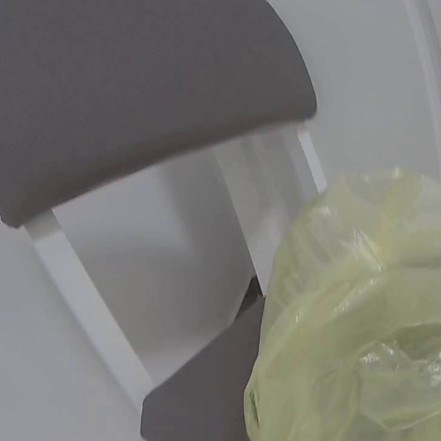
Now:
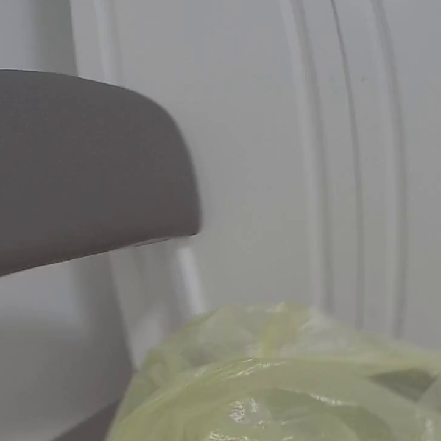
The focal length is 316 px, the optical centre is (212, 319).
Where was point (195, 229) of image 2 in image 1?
[313, 109]
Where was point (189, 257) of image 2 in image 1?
[307, 141]
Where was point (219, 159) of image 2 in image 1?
[321, 36]
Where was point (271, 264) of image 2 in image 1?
[393, 141]
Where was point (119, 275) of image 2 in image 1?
[229, 179]
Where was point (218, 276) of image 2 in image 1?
[339, 160]
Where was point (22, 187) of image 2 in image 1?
[144, 72]
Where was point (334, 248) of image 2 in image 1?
out of view
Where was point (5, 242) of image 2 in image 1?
[139, 129]
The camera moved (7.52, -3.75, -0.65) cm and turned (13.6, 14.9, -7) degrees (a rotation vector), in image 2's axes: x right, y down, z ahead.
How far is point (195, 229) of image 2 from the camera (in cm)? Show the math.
Match in image 1: (313, 109)
Lens distortion: too large to triangulate
Depth ≈ 43.0 cm
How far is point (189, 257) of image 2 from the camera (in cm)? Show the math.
Match in image 1: (307, 141)
Lens distortion: too large to triangulate
Depth ≈ 45.1 cm
